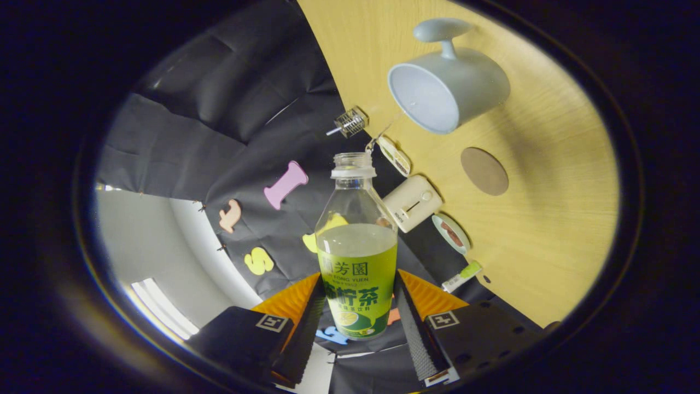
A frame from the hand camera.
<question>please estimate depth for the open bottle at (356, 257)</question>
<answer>4.1 in</answer>
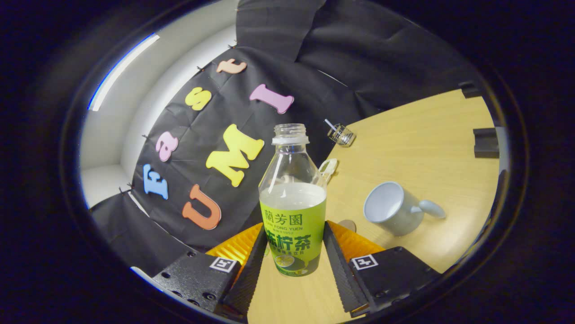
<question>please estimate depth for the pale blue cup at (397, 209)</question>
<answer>5.7 in</answer>
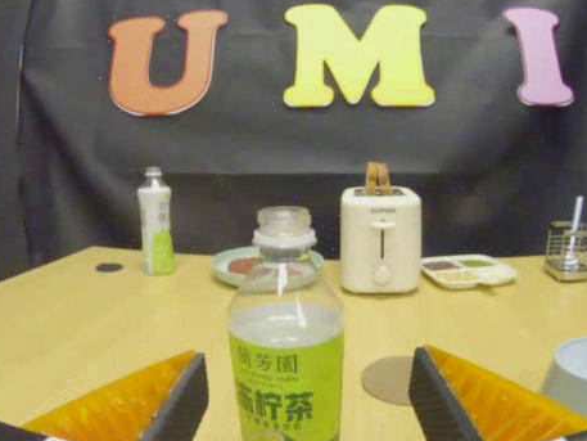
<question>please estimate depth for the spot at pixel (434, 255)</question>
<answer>34.9 in</answer>
